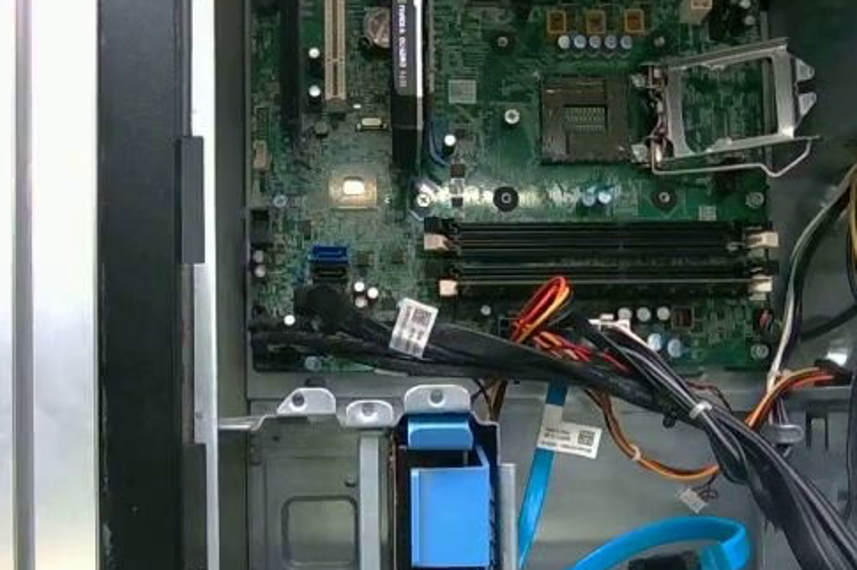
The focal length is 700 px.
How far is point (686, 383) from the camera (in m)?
0.26
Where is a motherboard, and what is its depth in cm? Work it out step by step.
Position in the image: (455, 119)
Endpoints: (250, 160), (746, 160)
Span in the image = 746 - 250 = 496 px
Actual span ~ 22.8 cm
Distance = focal length * actual span / span in the image = 700 * 22.8 / 496 = 32.2 cm
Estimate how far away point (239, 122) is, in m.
0.32
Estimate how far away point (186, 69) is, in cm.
17.4
